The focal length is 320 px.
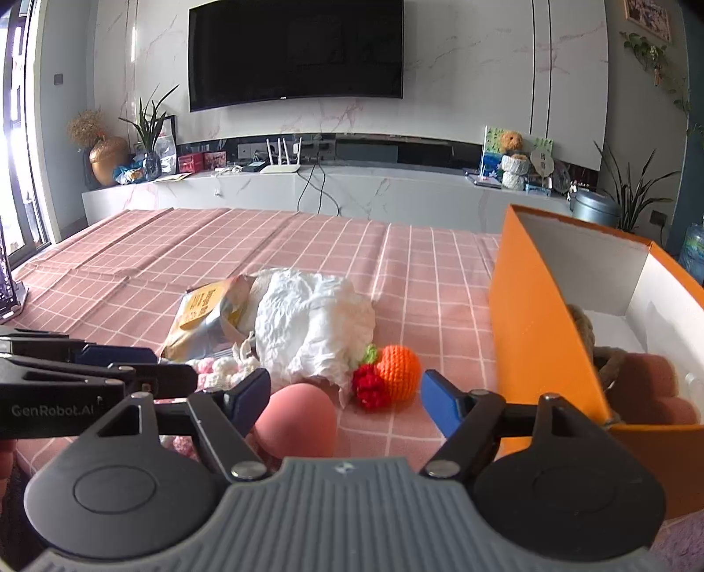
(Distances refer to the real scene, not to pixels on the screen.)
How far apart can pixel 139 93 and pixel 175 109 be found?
14.79 inches

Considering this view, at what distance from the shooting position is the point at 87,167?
174.2 centimetres

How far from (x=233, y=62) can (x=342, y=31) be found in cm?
60.9

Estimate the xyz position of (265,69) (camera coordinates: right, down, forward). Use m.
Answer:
(-0.425, -1.178, 1.380)

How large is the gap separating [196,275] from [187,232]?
0.195m

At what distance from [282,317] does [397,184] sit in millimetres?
1338

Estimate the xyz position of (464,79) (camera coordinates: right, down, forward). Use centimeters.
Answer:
(59.2, -109.9, 132.8)

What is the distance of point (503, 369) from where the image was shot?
250 mm

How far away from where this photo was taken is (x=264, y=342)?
0.256 meters

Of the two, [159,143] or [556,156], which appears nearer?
[556,156]

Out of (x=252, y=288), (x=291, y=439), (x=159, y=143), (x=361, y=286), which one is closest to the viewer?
(x=291, y=439)

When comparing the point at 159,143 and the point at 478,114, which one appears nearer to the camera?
the point at 478,114

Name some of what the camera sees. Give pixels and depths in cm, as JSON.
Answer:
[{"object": "smooth pink ball", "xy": [296, 420], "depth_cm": 17.9}]

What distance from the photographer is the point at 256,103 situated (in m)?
1.580

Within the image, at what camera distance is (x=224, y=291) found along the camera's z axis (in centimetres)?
29.6

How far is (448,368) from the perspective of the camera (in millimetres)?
276

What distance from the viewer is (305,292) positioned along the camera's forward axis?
11.23 inches

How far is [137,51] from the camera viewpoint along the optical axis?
142.1 centimetres
